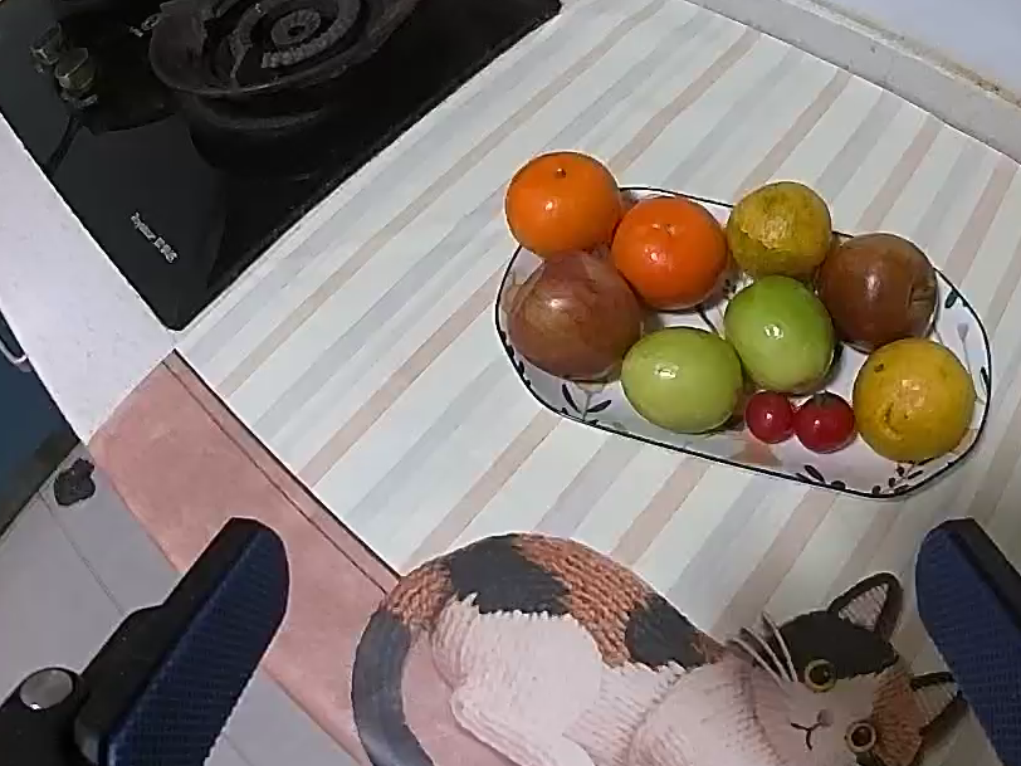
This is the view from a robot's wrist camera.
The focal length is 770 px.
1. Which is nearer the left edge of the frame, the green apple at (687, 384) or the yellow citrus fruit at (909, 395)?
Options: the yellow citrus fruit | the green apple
the green apple
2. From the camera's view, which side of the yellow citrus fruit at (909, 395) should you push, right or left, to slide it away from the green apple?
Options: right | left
left
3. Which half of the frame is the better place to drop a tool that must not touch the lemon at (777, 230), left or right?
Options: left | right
left
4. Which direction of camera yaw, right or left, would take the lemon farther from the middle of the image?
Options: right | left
left
